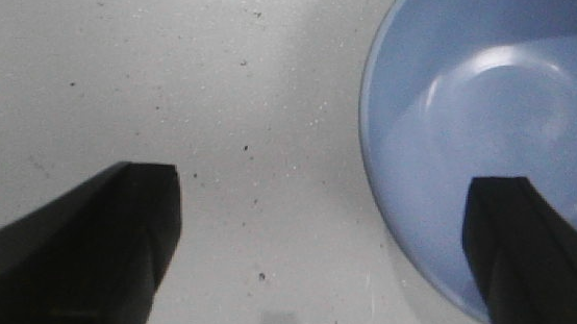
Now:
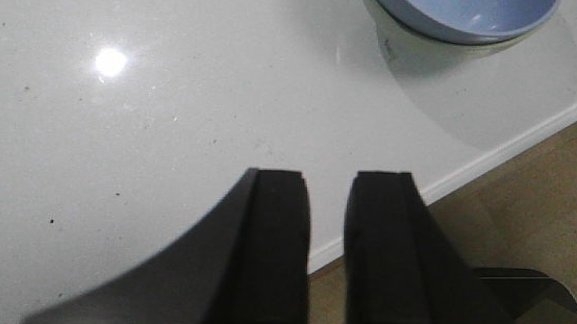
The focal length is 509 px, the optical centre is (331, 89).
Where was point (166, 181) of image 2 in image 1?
out of view
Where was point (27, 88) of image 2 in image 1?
[263, 268]
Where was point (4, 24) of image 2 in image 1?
[246, 143]
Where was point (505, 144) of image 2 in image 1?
out of view
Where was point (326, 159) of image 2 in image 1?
out of view
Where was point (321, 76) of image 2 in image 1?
out of view
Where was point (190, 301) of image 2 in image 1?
on the gripper
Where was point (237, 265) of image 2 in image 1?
on the gripper
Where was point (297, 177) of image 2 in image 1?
on the gripper
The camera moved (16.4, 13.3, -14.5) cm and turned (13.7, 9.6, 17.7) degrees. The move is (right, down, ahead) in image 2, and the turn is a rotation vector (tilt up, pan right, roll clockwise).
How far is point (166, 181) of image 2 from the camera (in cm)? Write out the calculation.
Same point in image 1: out of view, so can't triangulate
Estimated depth ~ 31.0 cm
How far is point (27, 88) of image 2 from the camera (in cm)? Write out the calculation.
Same point in image 1: (263, 268)
Lens distortion: small
Corrected for the turn = (263, 268) rotated by (-13.7, -9.6, -17.7) degrees = (248, 457)
Shift in y = 457 - 88 = 369 px
Pixels from centre = 457 - 89 = 368 px
Depth = (focal length * move down - pixels from centre * move ahead) / shift = (509 * 13.3 - 368 * (-14.5)) / 369 = (6769.7 - (-5336)) / 369 = 12105.7 / 369 = 32.8 cm
